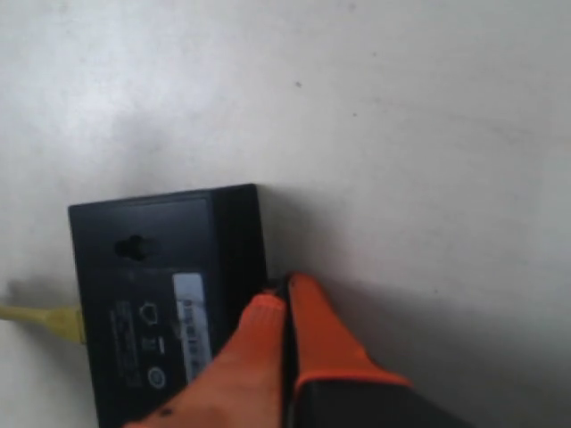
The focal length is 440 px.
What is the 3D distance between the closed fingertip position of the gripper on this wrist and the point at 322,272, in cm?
1.7

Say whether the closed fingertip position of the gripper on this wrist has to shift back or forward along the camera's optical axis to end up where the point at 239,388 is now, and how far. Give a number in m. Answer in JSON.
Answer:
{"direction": "back", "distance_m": 0.051}

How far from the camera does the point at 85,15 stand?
6.02 inches

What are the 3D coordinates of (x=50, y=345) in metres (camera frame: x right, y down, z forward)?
(-0.091, 0.059, 0.173)

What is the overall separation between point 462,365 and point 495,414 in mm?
14

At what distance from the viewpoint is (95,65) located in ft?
0.502

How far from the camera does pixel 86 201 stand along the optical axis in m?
0.159

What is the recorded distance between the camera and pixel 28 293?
0.177 metres

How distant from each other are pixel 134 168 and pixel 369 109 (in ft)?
0.268

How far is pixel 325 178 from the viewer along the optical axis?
125mm

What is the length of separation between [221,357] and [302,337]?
17 millimetres

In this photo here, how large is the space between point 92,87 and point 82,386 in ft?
0.363

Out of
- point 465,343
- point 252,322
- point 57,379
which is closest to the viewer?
point 252,322

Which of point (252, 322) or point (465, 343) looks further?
point (465, 343)

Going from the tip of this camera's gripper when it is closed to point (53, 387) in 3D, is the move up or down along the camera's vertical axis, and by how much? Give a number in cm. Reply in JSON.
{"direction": "down", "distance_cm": 4.3}

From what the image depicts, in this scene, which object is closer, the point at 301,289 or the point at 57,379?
the point at 301,289

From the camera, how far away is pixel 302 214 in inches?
5.08

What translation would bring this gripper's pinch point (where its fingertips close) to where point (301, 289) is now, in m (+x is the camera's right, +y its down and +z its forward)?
(0.003, -0.010, -0.012)

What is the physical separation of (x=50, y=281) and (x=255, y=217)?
9.6 centimetres

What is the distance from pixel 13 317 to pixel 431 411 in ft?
0.552

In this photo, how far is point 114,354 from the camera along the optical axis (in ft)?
0.390

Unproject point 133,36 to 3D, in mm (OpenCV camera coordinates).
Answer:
(-50, -52, 145)

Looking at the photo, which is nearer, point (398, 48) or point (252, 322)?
point (252, 322)

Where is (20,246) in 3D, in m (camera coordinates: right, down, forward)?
(-0.105, 0.021, 0.177)

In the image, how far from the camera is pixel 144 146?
148mm

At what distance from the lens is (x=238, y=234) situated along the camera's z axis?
0.116m

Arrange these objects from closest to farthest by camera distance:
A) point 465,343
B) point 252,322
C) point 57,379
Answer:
point 252,322 → point 465,343 → point 57,379
